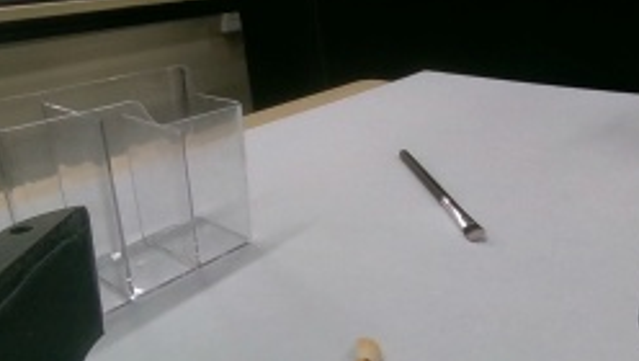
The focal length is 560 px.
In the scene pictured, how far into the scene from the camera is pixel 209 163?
299 millimetres

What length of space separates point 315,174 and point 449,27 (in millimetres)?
1182

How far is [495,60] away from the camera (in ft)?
4.67

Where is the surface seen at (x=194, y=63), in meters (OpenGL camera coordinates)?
(-0.428, 0.401, -1.915)

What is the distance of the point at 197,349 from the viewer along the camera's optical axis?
9.73 inches

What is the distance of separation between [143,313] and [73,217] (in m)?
0.21

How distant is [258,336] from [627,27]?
1213mm

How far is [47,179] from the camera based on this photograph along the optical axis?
23.5 cm

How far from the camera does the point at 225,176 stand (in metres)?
0.31

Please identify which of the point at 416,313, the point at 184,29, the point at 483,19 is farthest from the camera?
the point at 184,29

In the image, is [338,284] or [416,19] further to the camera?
[416,19]

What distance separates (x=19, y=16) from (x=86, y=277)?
116.0cm

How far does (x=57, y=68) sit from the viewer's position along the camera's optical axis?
153.4cm

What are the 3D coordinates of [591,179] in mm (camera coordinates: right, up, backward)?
(200, 1, -412)

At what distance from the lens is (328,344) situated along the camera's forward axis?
248 millimetres

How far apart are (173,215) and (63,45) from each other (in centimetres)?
144.6

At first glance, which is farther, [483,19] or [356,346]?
[483,19]

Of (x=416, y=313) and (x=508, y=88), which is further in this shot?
(x=508, y=88)

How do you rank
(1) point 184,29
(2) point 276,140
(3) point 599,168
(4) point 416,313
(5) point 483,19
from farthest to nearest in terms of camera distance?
1. (1) point 184,29
2. (5) point 483,19
3. (2) point 276,140
4. (3) point 599,168
5. (4) point 416,313

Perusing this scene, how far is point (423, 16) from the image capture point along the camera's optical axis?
1545 millimetres

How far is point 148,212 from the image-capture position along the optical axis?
27.6 centimetres

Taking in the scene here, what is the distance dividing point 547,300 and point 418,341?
0.07 meters

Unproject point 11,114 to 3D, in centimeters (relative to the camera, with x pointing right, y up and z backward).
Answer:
(-14.9, 3.2, -26.8)
